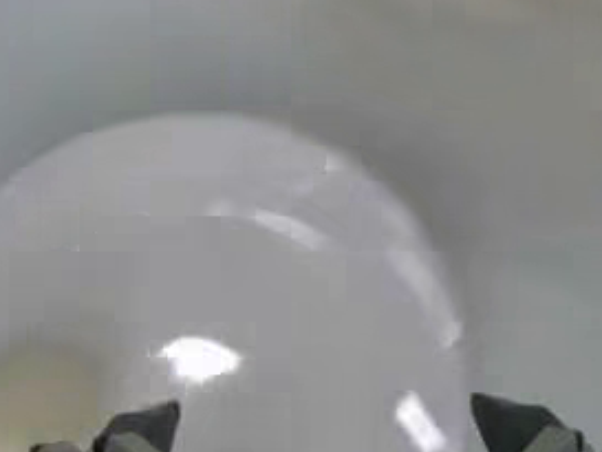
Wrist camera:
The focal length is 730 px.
Q1. How far is pixel (23, 448) from me, looking through this camera?
A1. ~0.384 m

Q2. Work out how far pixel (486, 58) is from the camera's viewpoint.
A2. ~0.459 m

Q3. What distance is pixel (95, 219) from the camera at?
A3. ~0.386 m

Q4. How far is pixel (95, 219) to pixel (486, 144)?
A4. ~0.243 m

Q5. What's the distance to pixel (91, 400) from the camera position?
A5. ~0.395 m

Q6. Camera-to-pixel (301, 199) range?
A6. ~0.413 m

Q7. What's the straight distance from pixel (301, 199) over to pixel (402, 124)?
A7. ~0.083 m

Q8. Along the viewing direction, how far away is pixel (486, 144)?
A8. ~0.461 m

